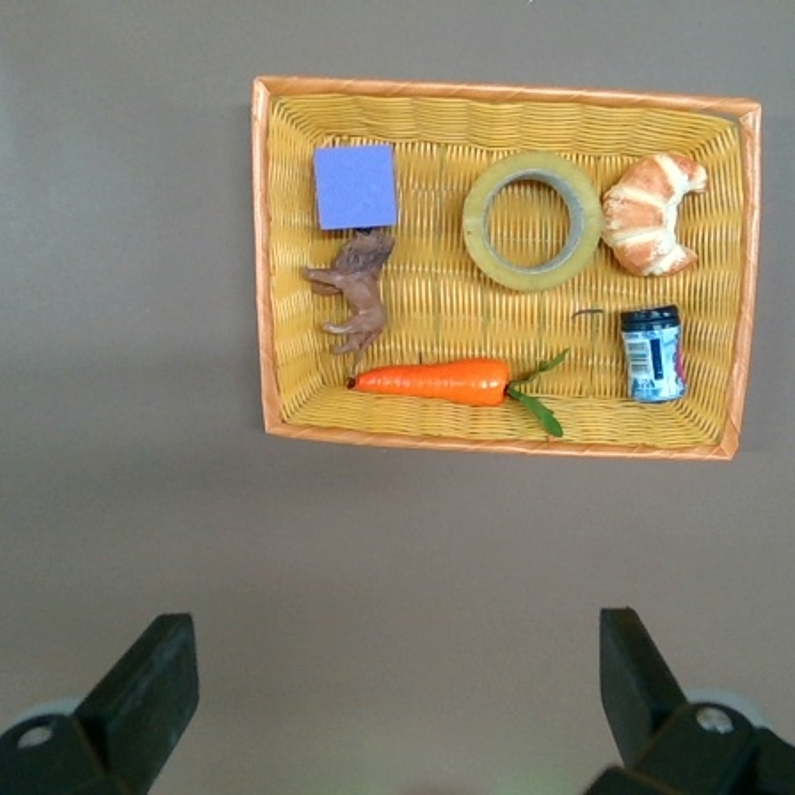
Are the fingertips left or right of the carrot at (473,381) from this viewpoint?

left

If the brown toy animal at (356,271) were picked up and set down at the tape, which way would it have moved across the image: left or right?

right

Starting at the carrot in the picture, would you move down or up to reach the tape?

up

